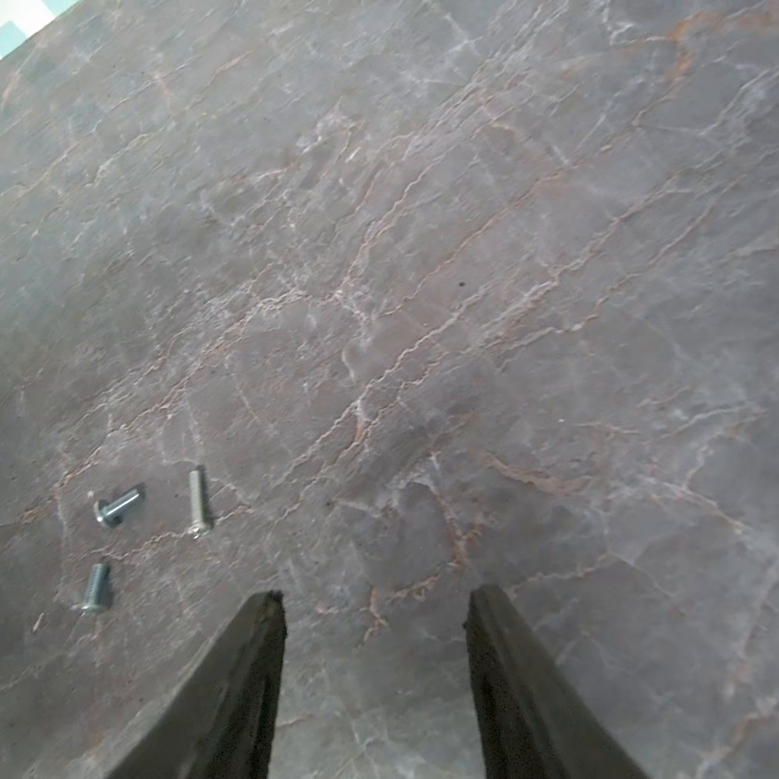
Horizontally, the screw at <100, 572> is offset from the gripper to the left.
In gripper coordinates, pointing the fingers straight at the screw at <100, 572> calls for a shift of 10.6 centimeters to the left and 4.9 centimeters down.
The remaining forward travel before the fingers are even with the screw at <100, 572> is 5.5 centimeters.
